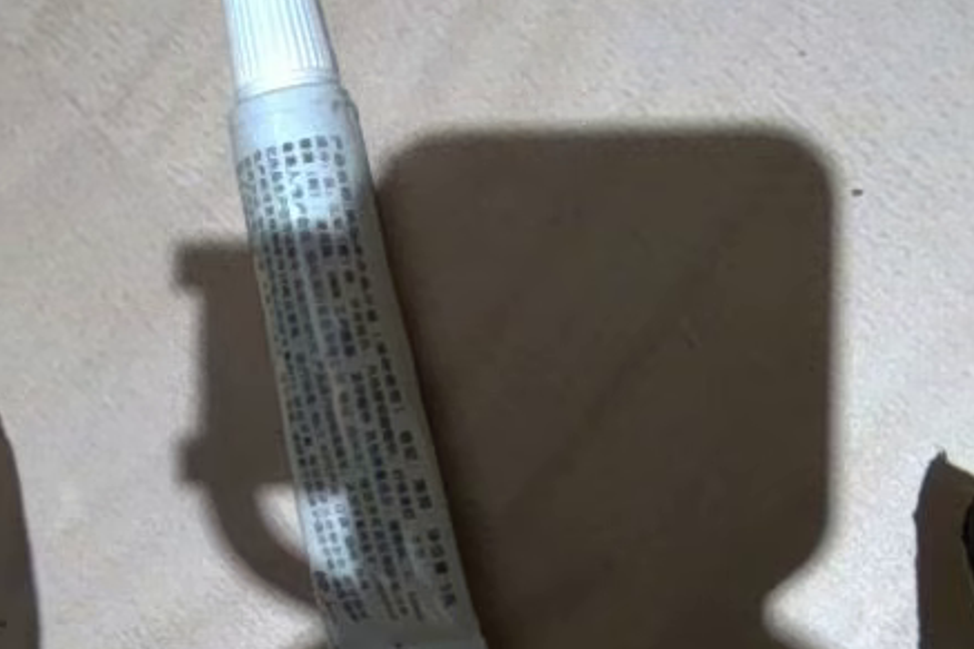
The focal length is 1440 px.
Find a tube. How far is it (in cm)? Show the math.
Position in the image: (404, 638)
Endpoints: (275, 354), (404, 329)
Size in pixels = sqrt((404 - 275)**2 + (354 - 329)**2) = 131 px
Real size ~ 1.3 cm
Depth = focal length * real size / size in pixels = 1440 * 1.3 / 131 = 14.3 cm
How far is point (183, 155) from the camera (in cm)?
15.3
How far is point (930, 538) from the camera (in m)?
0.14
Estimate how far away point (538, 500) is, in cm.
14.8
